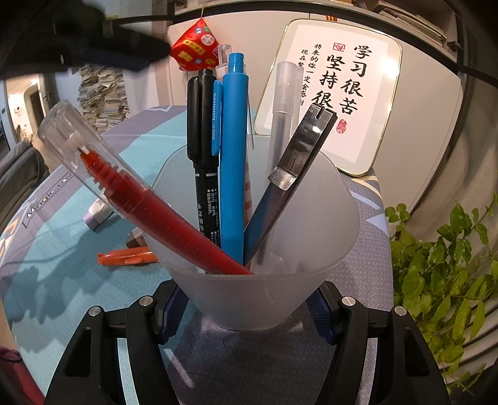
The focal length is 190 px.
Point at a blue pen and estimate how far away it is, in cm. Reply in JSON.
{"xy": [230, 93], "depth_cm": 6.0}
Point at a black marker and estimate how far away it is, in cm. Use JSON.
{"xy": [199, 89], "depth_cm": 6.3}
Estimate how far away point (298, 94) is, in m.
0.072
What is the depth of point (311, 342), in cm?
9.9
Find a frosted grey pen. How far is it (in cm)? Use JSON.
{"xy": [288, 70], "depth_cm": 6.6}
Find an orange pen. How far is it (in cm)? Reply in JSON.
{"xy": [140, 255], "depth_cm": 13.1}
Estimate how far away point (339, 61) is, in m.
0.185
